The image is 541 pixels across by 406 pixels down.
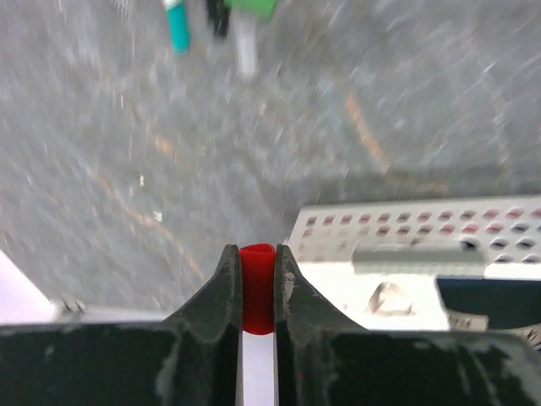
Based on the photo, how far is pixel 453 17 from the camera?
21.1cm

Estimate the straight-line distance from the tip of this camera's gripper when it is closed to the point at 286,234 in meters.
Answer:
0.215

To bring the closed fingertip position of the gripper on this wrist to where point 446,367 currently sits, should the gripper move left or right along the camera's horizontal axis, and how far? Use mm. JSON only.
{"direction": "right", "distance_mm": 20}

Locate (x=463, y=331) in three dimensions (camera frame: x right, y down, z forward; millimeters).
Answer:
(18, 12, 35)

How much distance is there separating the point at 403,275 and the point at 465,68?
0.135 m

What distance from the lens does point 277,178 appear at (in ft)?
1.051

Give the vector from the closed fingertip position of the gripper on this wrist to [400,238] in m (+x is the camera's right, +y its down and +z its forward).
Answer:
(0.097, 0.007, 0.115)

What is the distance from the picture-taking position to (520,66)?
0.219 metres

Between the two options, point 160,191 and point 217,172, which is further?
point 160,191

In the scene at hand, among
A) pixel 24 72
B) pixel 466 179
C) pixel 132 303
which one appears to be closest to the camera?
pixel 466 179

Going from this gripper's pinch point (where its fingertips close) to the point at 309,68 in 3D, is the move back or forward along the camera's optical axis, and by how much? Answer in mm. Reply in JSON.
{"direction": "forward", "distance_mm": 102}

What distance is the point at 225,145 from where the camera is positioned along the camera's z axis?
31.2 centimetres

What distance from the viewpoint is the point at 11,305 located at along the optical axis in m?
0.583

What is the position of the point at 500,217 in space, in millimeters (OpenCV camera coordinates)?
(161, 10, 256)

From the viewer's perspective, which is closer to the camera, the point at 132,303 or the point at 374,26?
the point at 374,26

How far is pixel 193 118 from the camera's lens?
301 mm

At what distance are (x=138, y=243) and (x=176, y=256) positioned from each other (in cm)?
4.9

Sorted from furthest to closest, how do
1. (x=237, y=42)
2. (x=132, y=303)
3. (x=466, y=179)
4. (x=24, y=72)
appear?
(x=132, y=303), (x=24, y=72), (x=466, y=179), (x=237, y=42)

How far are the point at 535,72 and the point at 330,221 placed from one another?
16.7 centimetres

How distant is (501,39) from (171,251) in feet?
1.205

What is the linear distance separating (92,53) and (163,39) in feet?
0.220

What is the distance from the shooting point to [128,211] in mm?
402

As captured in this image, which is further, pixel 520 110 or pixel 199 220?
pixel 199 220

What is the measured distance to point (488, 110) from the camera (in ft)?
0.786

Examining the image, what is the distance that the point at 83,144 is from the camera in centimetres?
35.2

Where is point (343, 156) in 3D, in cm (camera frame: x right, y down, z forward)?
(5.7, -3.7, 28.9)

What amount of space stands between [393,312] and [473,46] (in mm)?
181
